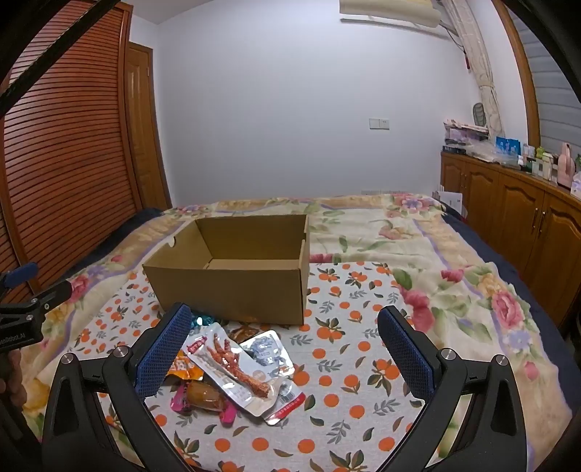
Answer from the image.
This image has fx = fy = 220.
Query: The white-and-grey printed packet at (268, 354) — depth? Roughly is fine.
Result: 12in
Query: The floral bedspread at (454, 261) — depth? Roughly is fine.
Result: 20in
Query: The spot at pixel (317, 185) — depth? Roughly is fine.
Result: 73in
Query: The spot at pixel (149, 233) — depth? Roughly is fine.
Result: 32in
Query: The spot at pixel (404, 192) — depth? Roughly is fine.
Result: 69in
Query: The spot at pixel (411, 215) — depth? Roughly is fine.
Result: 34in
